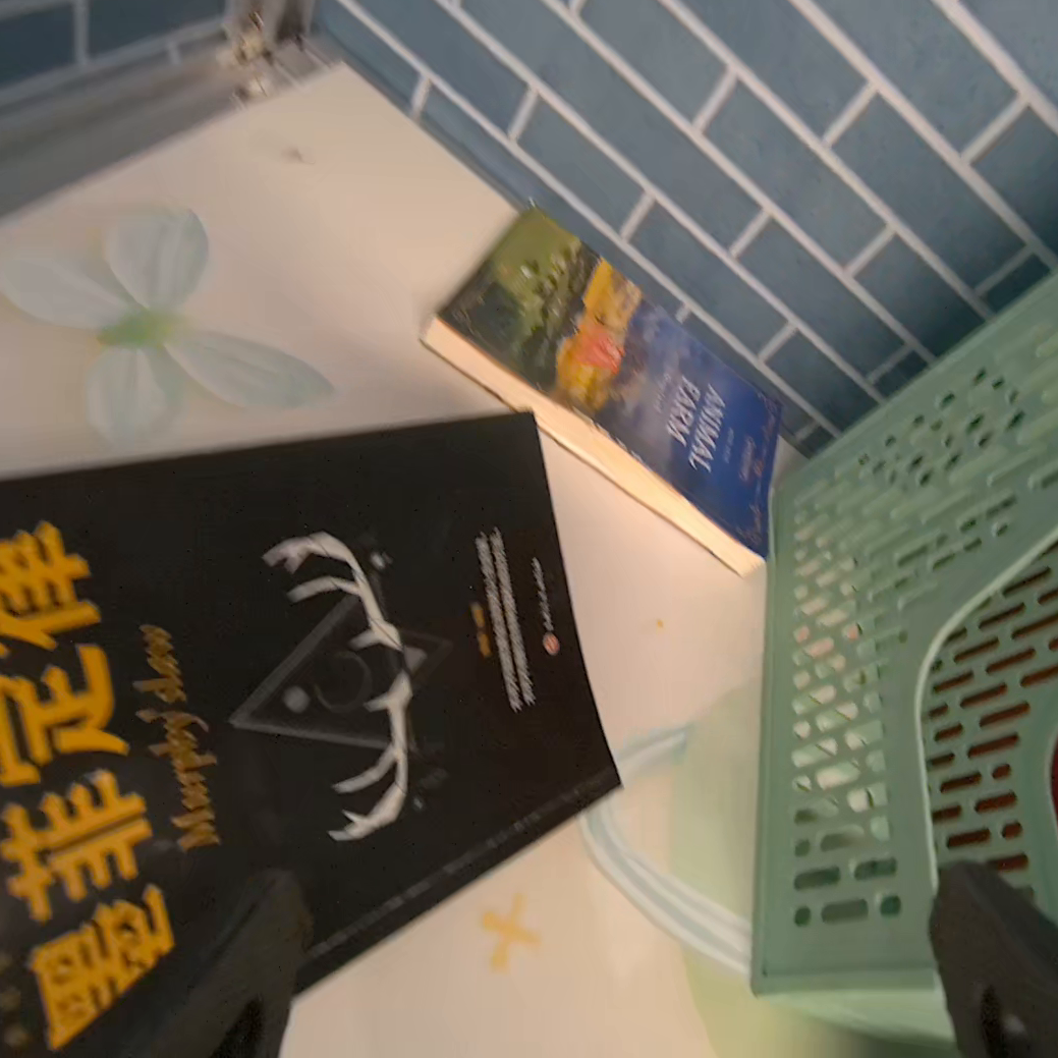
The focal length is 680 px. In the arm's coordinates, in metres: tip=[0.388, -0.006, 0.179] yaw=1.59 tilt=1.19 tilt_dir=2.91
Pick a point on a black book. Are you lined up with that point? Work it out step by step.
Black book: pixel (137, 683)
Spot straight below the gripper: (337, 966)
Offset right in the image: about -0.073 m
Offset up in the image: about 0.054 m
Image right, in the arm's axes = (cos(yaw), sin(yaw)) = (cos(1.59), sin(1.59)) = (-0.019, 1.000)
Image up, in the arm's axes = (-sin(yaw), cos(yaw)) = (-1.000, -0.019)
Move = offset right * image right + offset up * image up = -0.073 * (-0.019, 1.000) + 0.054 * (-1.000, -0.019) = (-0.053, -0.074) m
Goal = tip + move = (0.388, -0.006) + (-0.053, -0.074) = (0.335, -0.080) m
Length of the move = sqrt((-0.053)^2 + (-0.074)^2) = 0.091 m
Lined up (within 0.02 m)? 0.091 >= 0.02, so no
